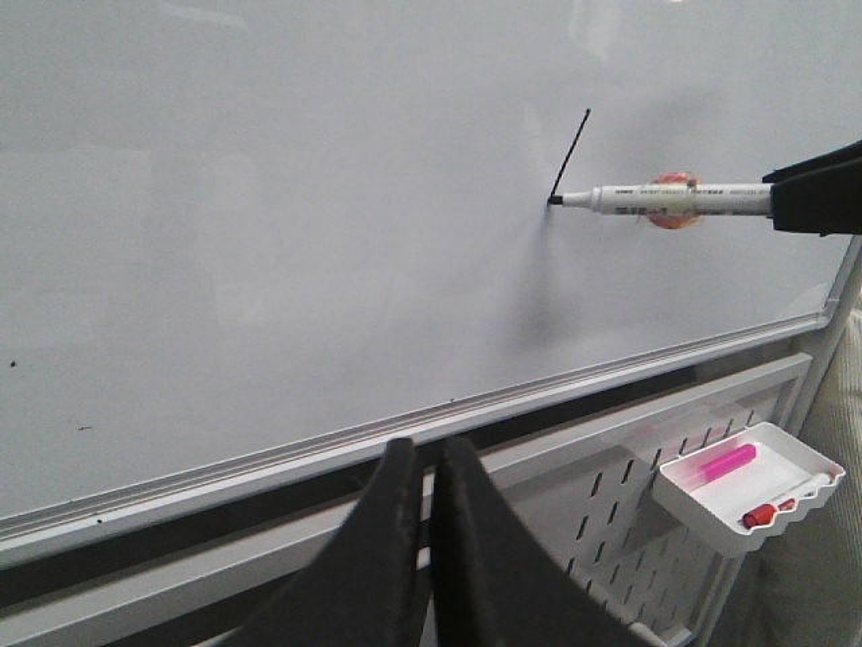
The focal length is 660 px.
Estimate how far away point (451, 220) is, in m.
0.311
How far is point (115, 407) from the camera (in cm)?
24.8
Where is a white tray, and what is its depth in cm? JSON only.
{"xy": [710, 508], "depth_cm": 56.7}
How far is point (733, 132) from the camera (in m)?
0.429
